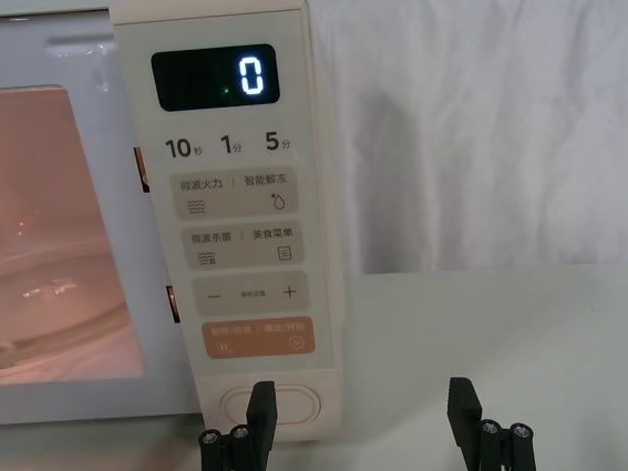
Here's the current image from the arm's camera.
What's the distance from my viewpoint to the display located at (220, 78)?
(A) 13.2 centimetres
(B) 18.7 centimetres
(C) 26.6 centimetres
(B) 18.7 centimetres
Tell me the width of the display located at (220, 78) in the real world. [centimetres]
2.3 centimetres
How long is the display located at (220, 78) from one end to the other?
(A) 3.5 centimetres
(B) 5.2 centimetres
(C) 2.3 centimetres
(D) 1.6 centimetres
(B) 5.2 centimetres
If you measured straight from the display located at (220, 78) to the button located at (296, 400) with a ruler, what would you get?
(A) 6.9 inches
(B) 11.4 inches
(A) 6.9 inches
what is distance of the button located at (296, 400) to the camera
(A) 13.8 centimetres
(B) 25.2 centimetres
(B) 25.2 centimetres
